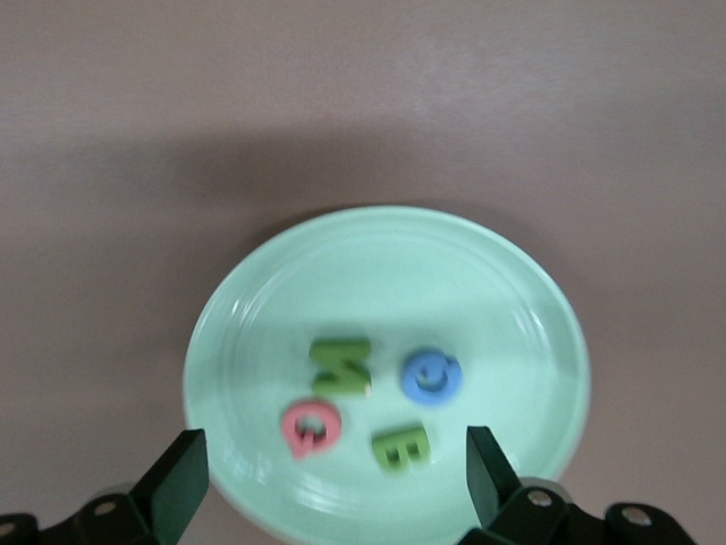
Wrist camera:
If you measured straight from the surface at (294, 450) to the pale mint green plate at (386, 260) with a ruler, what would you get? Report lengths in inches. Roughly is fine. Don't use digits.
five inches
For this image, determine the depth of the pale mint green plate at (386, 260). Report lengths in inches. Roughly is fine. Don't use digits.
eight inches
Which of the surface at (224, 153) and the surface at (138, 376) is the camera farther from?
the surface at (138, 376)
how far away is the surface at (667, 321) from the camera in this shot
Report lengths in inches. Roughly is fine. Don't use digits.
nine inches
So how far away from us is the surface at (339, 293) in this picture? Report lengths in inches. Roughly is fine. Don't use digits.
nine inches
